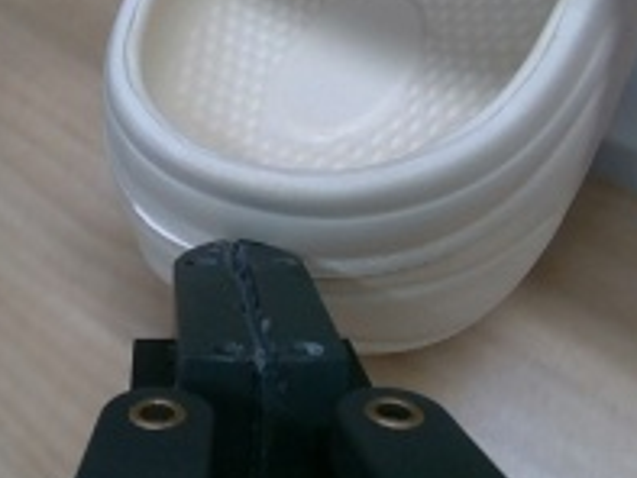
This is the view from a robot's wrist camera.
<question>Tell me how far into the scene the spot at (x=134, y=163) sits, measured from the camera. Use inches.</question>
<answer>Close to 4.1 in.</answer>
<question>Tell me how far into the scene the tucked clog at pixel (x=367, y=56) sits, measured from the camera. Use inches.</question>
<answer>Close to 5.9 in.</answer>
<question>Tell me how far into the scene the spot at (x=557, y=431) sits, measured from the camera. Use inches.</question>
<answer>Close to 5.6 in.</answer>
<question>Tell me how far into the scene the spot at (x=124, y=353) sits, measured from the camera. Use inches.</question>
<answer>Close to 6.0 in.</answer>
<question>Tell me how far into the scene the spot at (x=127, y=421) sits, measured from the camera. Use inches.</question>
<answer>Close to 2.6 in.</answer>
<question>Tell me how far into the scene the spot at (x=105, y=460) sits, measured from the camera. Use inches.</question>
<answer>Close to 2.4 in.</answer>
